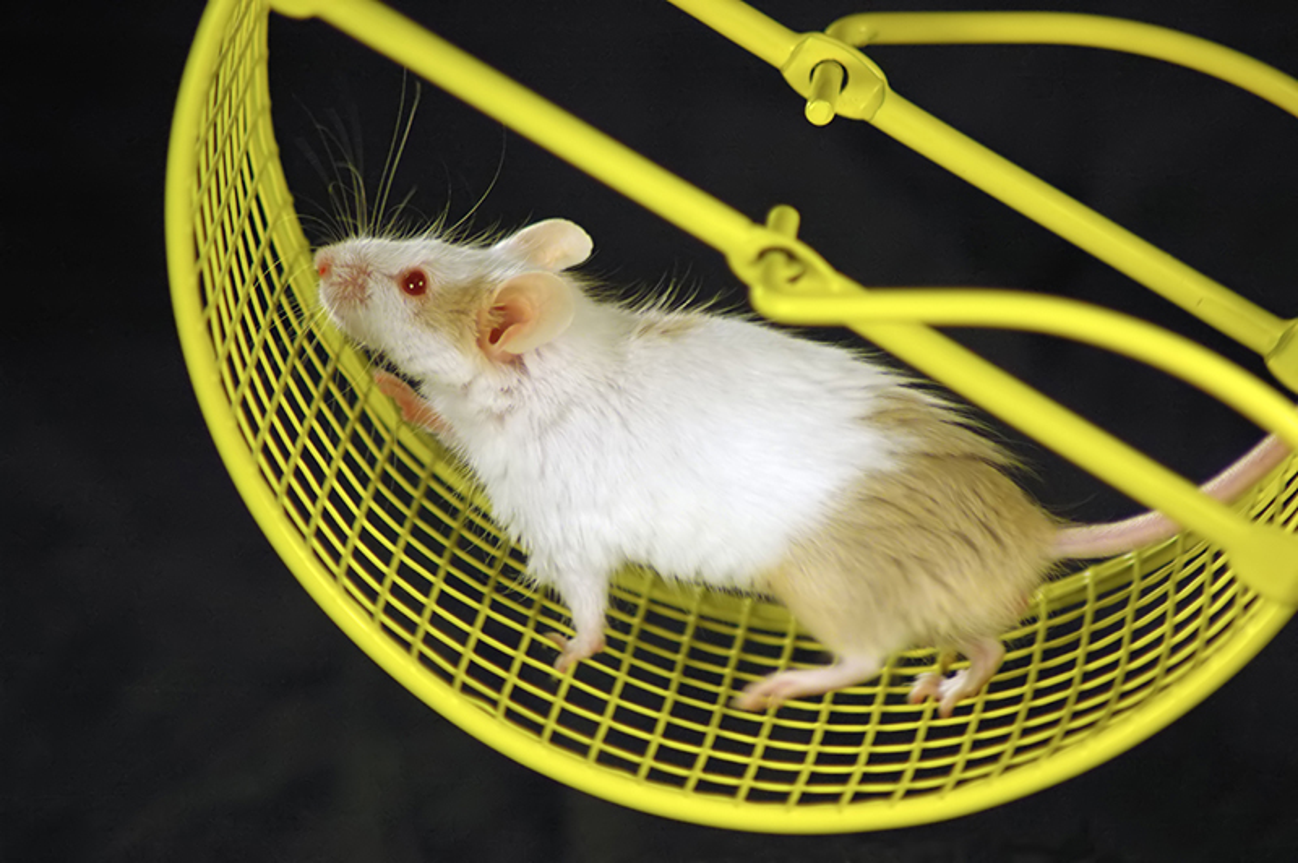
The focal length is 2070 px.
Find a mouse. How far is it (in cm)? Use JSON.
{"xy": [711, 455], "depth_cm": 22.7}
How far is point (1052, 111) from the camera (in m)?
0.318
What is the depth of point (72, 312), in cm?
29.9
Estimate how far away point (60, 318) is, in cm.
29.8
